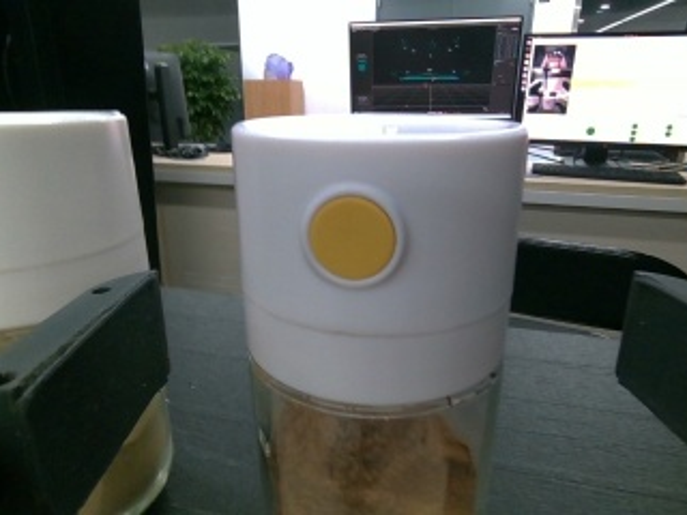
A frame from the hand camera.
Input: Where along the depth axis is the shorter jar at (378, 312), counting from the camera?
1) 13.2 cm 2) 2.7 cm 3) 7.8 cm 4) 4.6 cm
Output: 3) 7.8 cm
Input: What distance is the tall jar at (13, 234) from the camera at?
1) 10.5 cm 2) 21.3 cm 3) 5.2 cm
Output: 1) 10.5 cm
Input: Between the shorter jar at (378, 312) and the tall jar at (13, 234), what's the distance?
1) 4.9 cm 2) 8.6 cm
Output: 2) 8.6 cm
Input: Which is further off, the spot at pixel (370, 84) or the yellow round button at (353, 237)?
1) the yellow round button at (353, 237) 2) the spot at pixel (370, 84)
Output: 2) the spot at pixel (370, 84)
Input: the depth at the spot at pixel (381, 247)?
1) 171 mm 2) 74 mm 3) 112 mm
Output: 2) 74 mm
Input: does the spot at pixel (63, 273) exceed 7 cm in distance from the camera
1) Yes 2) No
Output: 1) Yes
